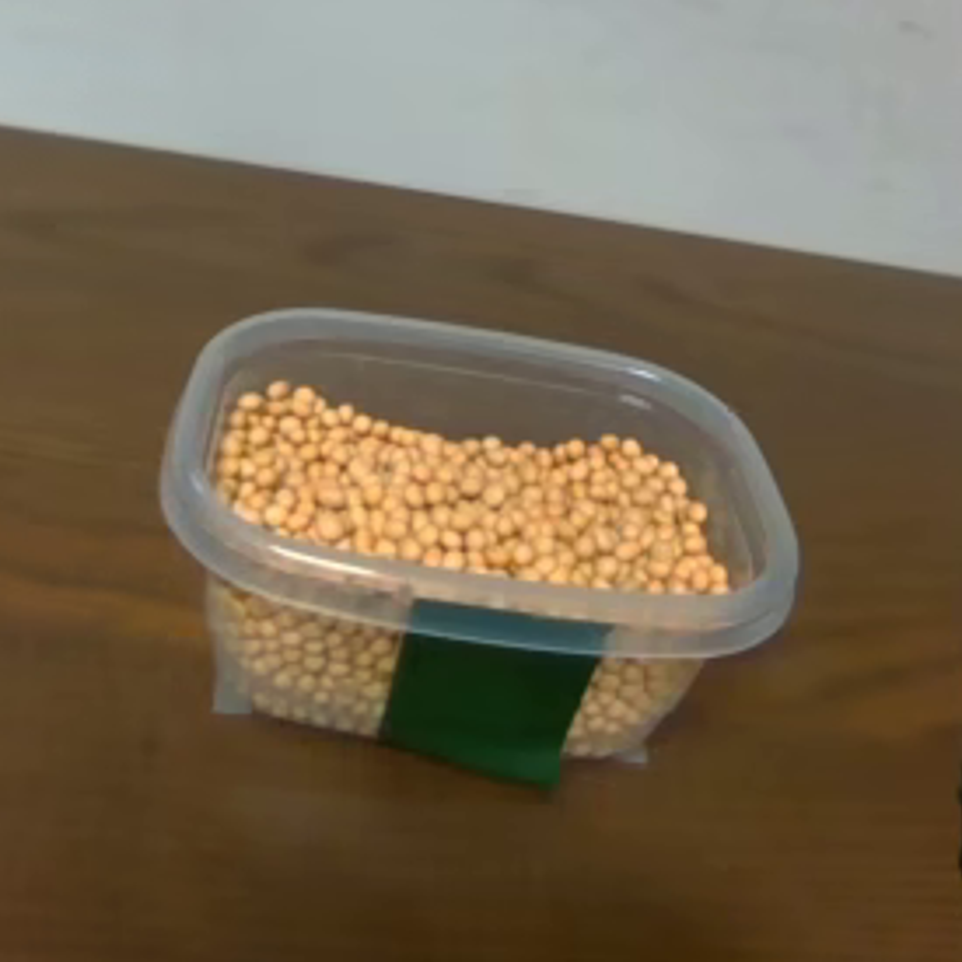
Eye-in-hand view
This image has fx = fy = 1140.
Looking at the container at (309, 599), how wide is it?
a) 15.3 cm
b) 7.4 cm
a
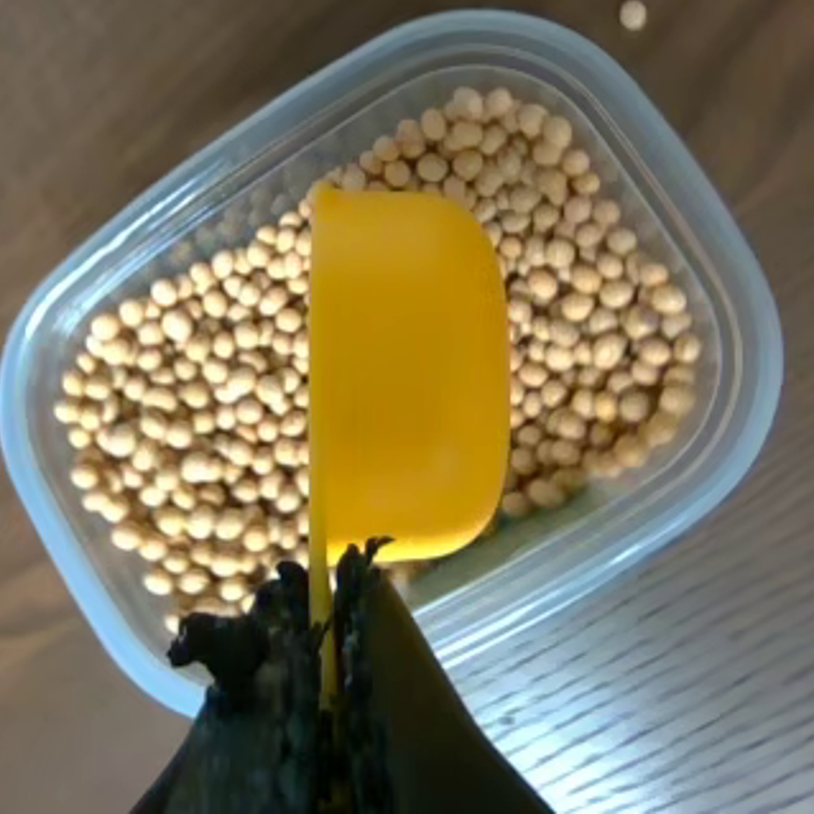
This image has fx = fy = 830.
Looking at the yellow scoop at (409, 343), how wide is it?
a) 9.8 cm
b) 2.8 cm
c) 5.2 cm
b
